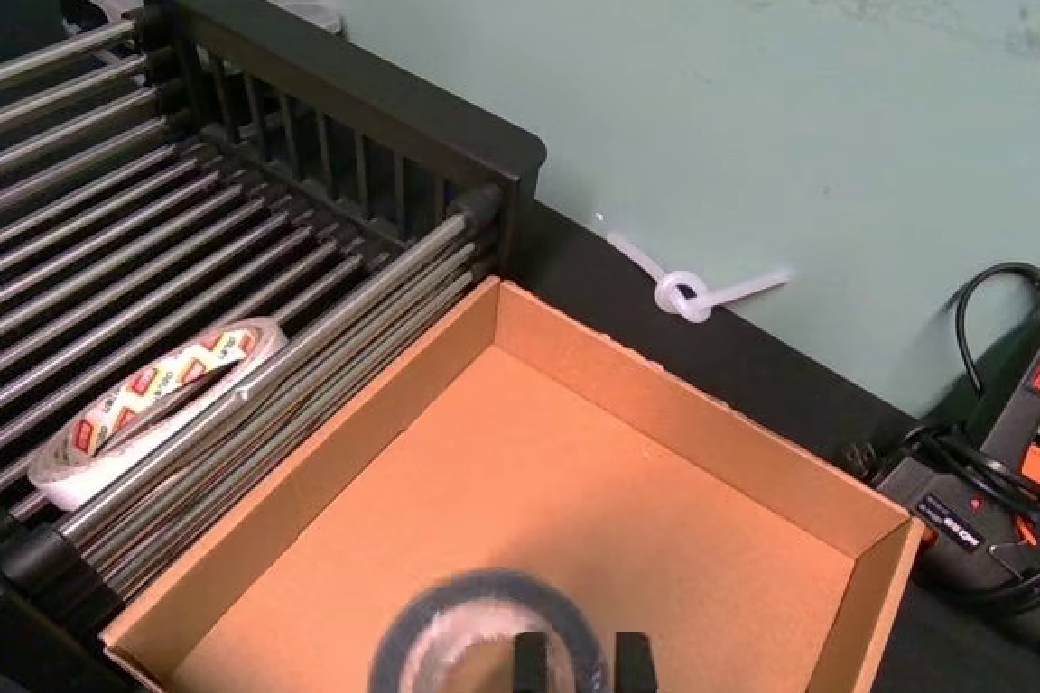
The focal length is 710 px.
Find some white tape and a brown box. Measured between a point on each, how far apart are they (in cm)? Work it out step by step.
White tape: at (56, 470), depth ≈ 22.8 cm
Brown box: at (522, 443), depth ≈ 30.8 cm
Offset across the image ≈ 14.7 cm
Depth offset = 30.8 - 22.8 = 8.0 cm
Total distance = sqrt(offset across the image^2 + depth offset^2) = sqrt(14.7^2 + 8.0^2) = 16.7 cm
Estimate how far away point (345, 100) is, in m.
0.30
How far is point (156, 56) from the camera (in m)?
0.34
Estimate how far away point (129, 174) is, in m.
0.36
